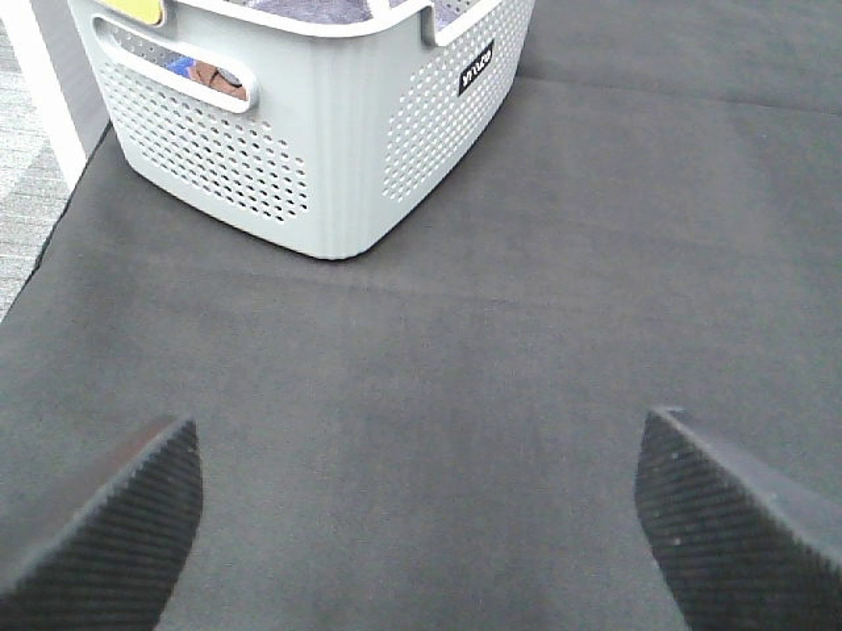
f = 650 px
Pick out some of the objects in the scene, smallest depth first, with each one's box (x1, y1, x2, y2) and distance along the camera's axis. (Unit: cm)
- white plastic basket: [68, 0, 533, 259]; 38.8 cm
- brown object: [188, 60, 246, 100]; 39.1 cm
- blue object: [167, 57, 195, 78]; 40.4 cm
- gray cloth: [0, 0, 842, 631]; 40.6 cm

